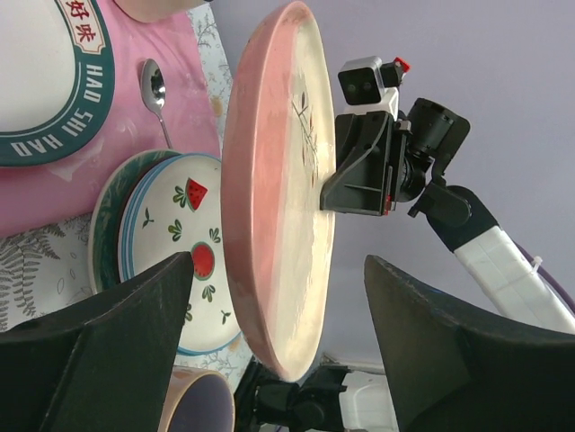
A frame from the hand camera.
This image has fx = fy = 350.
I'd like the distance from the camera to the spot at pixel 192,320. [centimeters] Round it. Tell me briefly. Seen from the camera, the spot at pixel 192,320 lies at a depth of 35 centimeters.
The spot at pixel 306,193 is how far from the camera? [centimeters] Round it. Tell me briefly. The camera is separated from the spot at pixel 306,193 by 25 centimeters.
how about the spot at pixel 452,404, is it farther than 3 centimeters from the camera Yes
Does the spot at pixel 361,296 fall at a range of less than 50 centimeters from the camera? No
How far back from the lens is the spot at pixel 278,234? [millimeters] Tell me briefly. From the lens, the spot at pixel 278,234 is about 182 millimeters away.
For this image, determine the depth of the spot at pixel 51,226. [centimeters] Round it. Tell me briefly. The estimated depth of the spot at pixel 51,226 from the camera is 28 centimeters.
